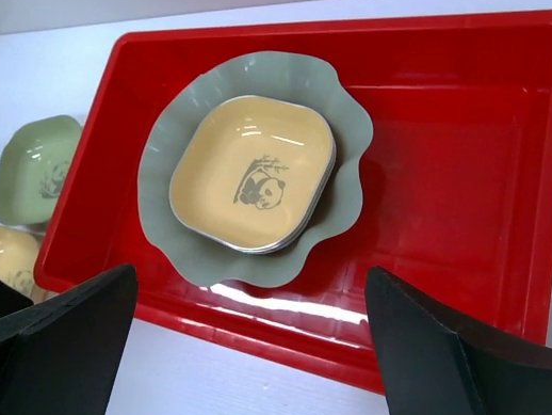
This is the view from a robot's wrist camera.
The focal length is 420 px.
1. From where this photo was taken, how far away is the pale green scalloped dish near (256, 76)?
In camera coordinates, the pale green scalloped dish near (256, 76) has a depth of 0.405 m.
2. Distance of the surface at (415, 348) from the lens?
The camera is separated from the surface at (415, 348) by 0.098 m.
